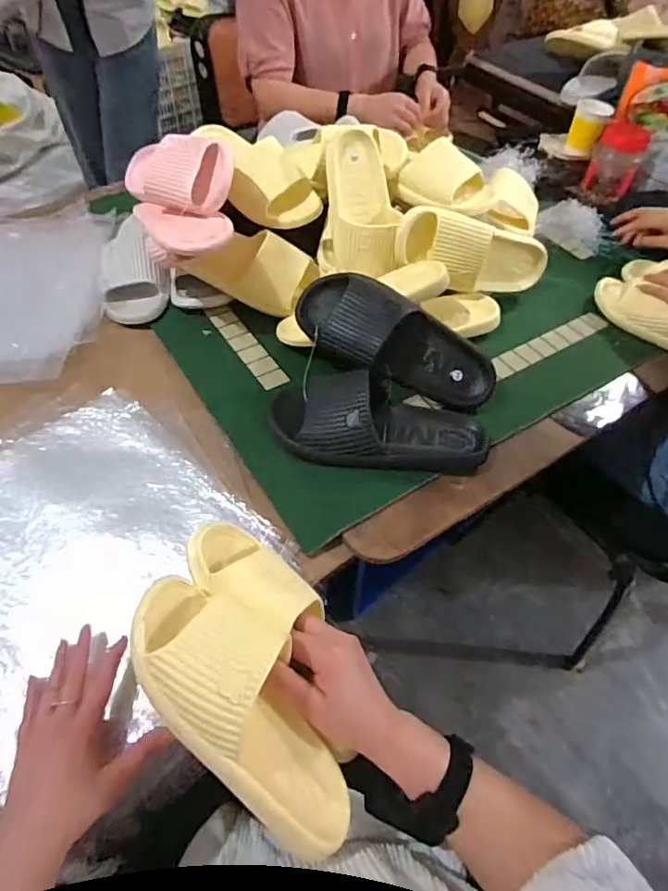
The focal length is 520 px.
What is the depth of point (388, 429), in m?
0.620
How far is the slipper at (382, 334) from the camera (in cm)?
69.0
